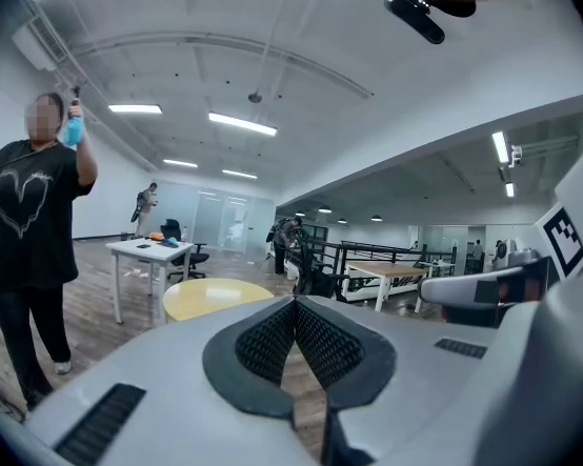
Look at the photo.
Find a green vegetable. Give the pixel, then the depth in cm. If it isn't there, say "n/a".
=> n/a
Tell me the distance from the viewpoint to the point at (164, 206). Answer in cm. Answer in a sentence.
=> Its depth is about 510 cm.
Please compute the straight-line distance between the point at (292, 211) and the white desk at (148, 255). Answer in cm. Tell me briefly. If it isn't there, say "n/a".
=> Estimated: 560 cm.
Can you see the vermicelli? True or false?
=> false
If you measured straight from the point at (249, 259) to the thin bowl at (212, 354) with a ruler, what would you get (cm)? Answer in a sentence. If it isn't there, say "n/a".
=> n/a
